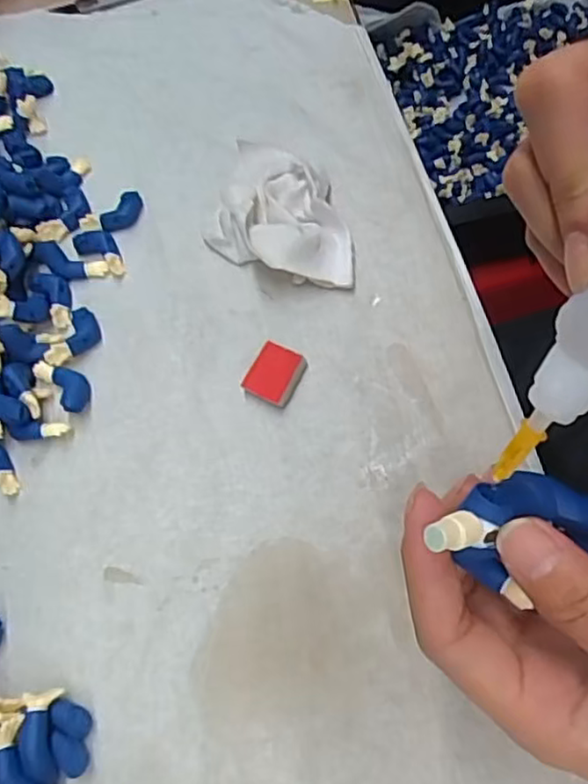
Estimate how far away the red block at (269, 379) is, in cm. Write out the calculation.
Endpoints: (287, 347), (260, 401)
Actual size ≈ 2.4 cm
Apparent size = sqrt((287 - 260)^2 + (401 - 347)^2) = 60 px
Focal length ≈ 670 px
Distance from the camera = focal length * actual size / apparent size = 670 * 2.4 / 60 = 26.8 cm
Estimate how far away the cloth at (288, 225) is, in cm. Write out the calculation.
Endpoints: (204, 232), (354, 273)
Actual size ≈ 6.6 cm
Apparent size = sqrt((354 - 204)^2 + (273 - 232)^2) = 156 px
Distance from the camera = focal length * actual size / apparent size = 670 * 6.6 / 156 = 28.3 cm
